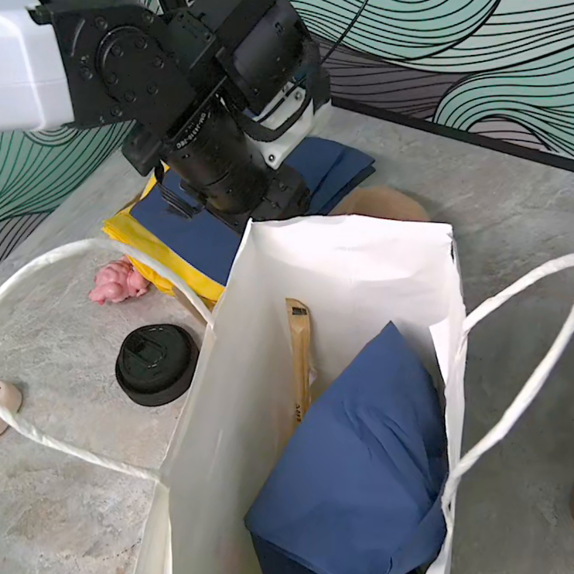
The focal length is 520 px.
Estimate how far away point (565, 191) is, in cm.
60.1
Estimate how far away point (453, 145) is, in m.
0.673
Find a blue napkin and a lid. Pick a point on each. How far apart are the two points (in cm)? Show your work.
Blue napkin: at (344, 520), depth ~ 26.0 cm
Lid: at (158, 349), depth ~ 56.2 cm
Gap across the image ~ 19.3 cm
Depth gap = 56.2 - 26.0 = 30.2 cm
Total distance = sqrt(gap across the image**2 + depth gap**2) = sqrt(19.3**2 + 30.2**2) = 35.8 cm
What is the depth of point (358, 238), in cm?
28.5
